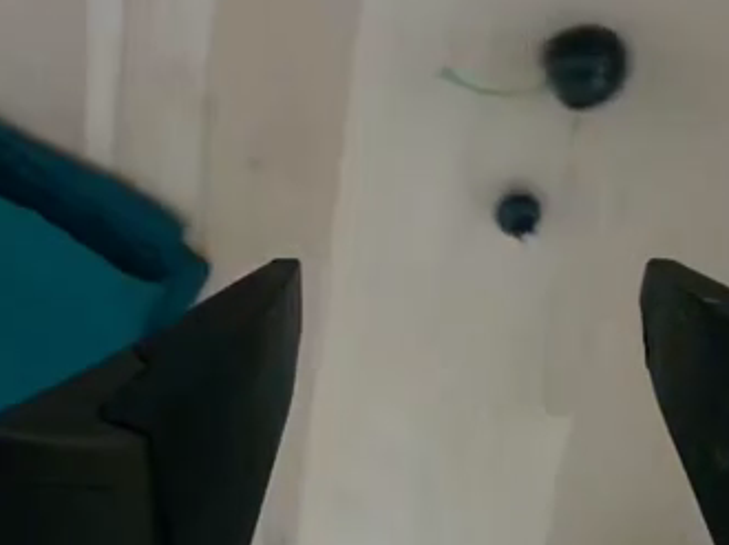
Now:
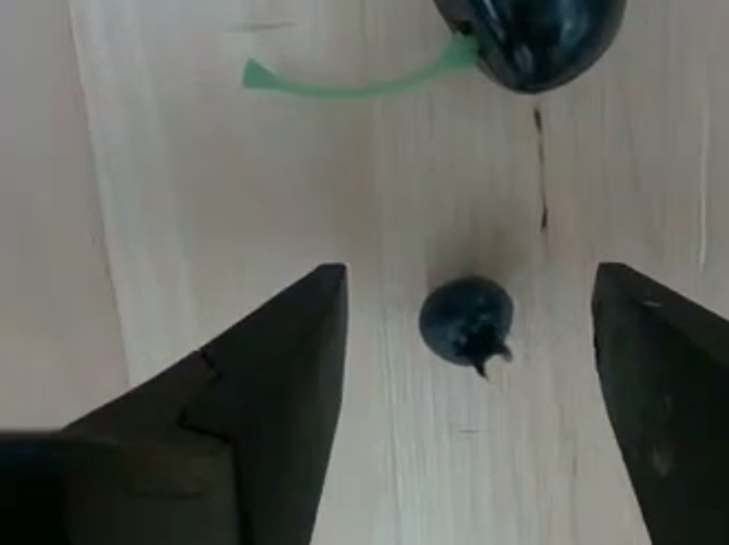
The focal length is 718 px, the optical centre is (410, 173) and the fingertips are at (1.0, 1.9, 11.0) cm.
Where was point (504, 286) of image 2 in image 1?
[541, 202]
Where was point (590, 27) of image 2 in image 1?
[608, 86]
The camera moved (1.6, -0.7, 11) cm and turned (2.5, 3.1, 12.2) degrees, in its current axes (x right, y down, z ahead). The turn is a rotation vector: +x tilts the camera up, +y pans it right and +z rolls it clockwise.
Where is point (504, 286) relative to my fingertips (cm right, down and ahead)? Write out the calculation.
Match in image 1: (541, 202)
Lens distortion: small
With the camera's turn undone = (541, 202) rotated by (-2.5, -3.1, -12.2) degrees = (508, 209)
Disparity in y = 209 − 286 = -77 px
Pixels from centre = 209 − 173 = 36 px
Depth = (focal length × move down − pixels from centre × move ahead) / disparity = (718 × (-0.7) − 36 × 11) / (-77) = (-502.6 − 396) / (-77) = -898.6 / (-77) = 11.7 cm
Right of the camera = (x − centre x) × depth / focal length = (504 − 410) × 11.7 / 718 = 1.5 cm
Down from the camera = (y − centre y) × depth / focal length = (286 − 173) × 11.7 / 718 = 1.8 cm
Offset = (right, down, depth) − fingertips = (1.5, 1.8, 11.7) − (1.0, 1.9, 11.0) = (0.5, -0.1, 0.7) cm
Between the fingers? maybe
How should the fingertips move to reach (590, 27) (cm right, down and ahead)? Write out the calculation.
Match in image 1: (608, 86)
Lens distortion: small
With the camera's turn undone = (608, 86) rotated by (-2.5, -3.1, -12.2) degrees = (547, 83)
Disparity in y = 83 − 27 = 56 px
Pixels from centre = 83 − 173 = -90 px
Depth = (focal length × move down − pixels from centre × move ahead) / disparity = (718 × (-0.7) − (-90) × 11) / 56 = (-502.6 − (-990)) / 56 = 487.4 / 56 = 8.7 cm
Right of the camera = (x − centre x) × depth / focal length = (590 − 410) × 8.7 / 718 = 2.2 cm
Down from the camera = (y − centre y) × depth / focal length = (27 − 173) × 8.7 / 718 = -1.8 cm
Offset = (right, down, depth) − fingertips = (2.2, -1.8, 8.7) − (1.0, 1.9, 11.0) = (1.2, -3.7, -2.3) cm
Between the fingers? no
